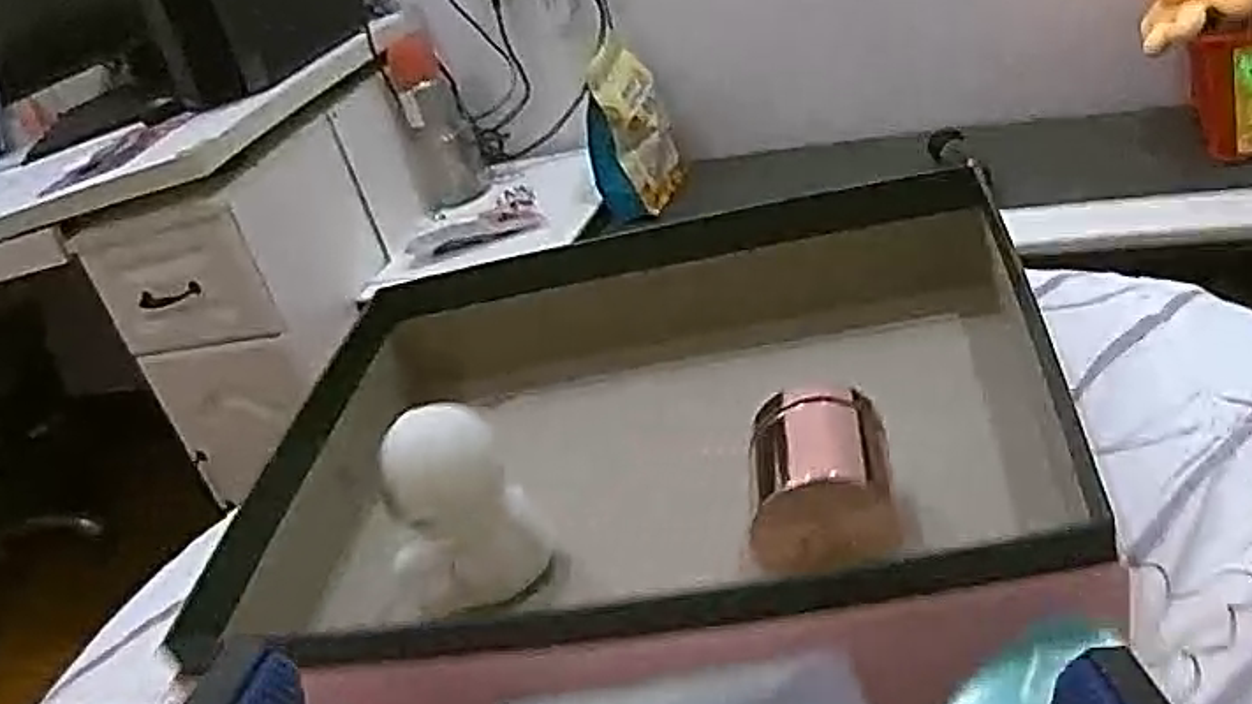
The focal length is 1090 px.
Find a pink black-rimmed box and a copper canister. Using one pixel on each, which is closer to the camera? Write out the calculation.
Pink black-rimmed box: pixel (618, 363), depth ~ 48.7 cm
Copper canister: pixel (824, 506), depth ~ 30.8 cm
Depths: 30.8 < 48.7
Closer to the camera: copper canister
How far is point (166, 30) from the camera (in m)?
1.314
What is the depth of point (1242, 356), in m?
0.365
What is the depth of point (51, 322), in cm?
220.3
